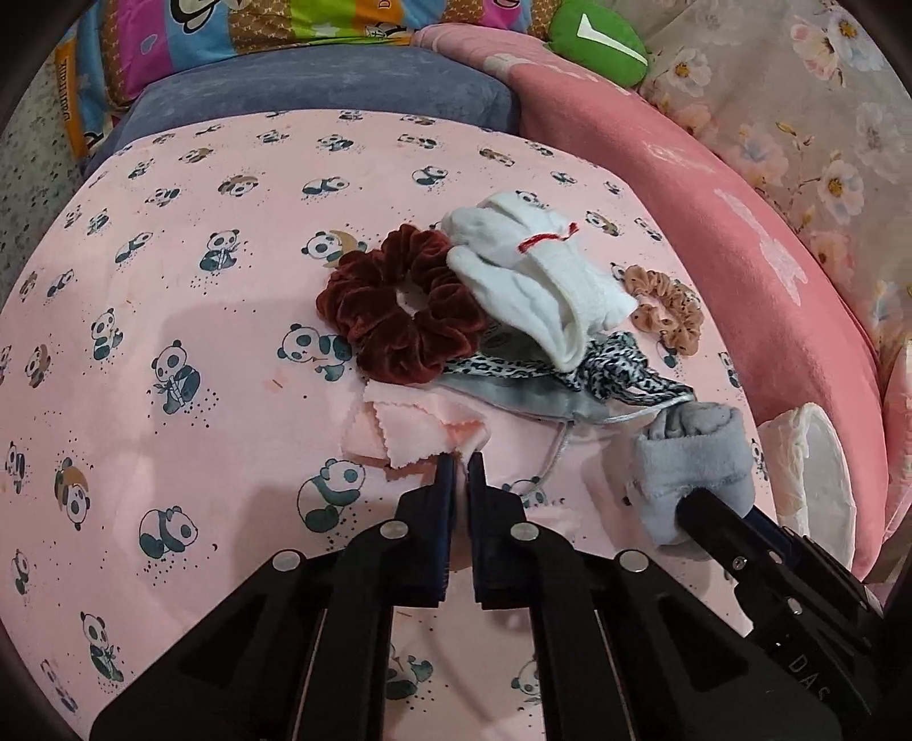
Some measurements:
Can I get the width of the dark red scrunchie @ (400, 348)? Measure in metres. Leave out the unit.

0.052

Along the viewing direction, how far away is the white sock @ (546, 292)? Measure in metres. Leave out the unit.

0.136

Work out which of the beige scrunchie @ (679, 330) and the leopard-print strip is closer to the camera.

leopard-print strip

